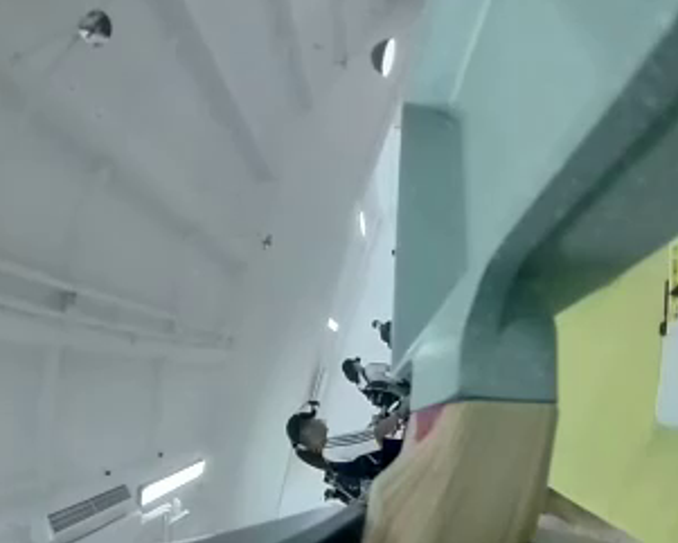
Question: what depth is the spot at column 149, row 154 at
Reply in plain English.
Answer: It's 10.7 ft away.

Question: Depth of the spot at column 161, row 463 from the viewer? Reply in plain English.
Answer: Depth: 12.4 ft.

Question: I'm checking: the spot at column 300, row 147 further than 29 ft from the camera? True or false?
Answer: False.

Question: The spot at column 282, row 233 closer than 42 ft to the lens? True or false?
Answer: True.

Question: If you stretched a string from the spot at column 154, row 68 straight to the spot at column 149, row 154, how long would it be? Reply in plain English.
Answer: Approximately 2.6 ft.

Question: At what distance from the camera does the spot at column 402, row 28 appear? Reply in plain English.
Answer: It's about 19.9 ft away.

